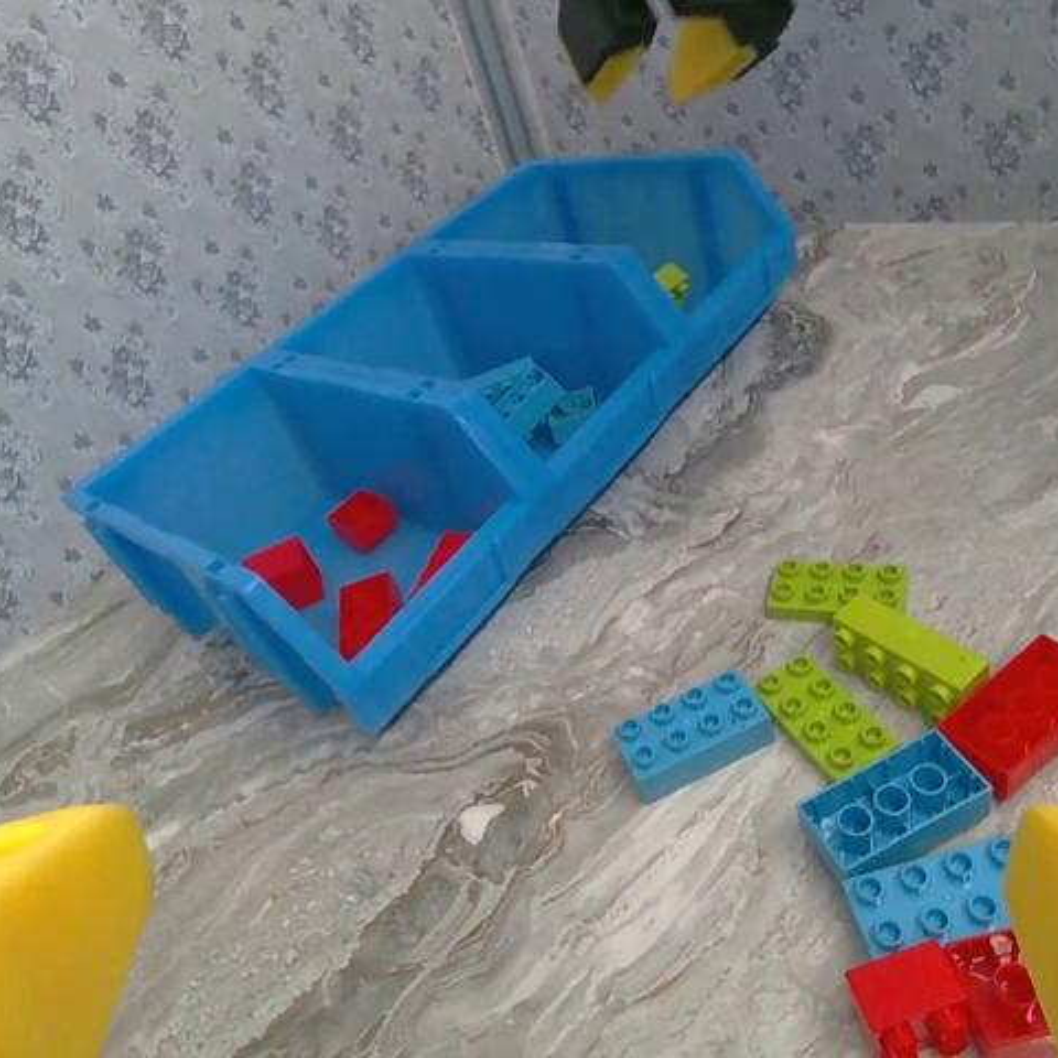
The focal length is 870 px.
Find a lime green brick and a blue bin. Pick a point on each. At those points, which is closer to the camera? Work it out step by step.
Lime green brick: at (843, 737), depth ≈ 36.0 cm
Blue bin: at (362, 402), depth ≈ 50.5 cm
Depths: 36.0 < 50.5
Answer: lime green brick
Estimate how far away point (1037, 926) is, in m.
0.088
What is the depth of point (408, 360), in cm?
65.6
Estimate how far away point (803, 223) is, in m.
0.747
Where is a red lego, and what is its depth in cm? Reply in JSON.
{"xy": [1048, 695], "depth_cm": 33.4}
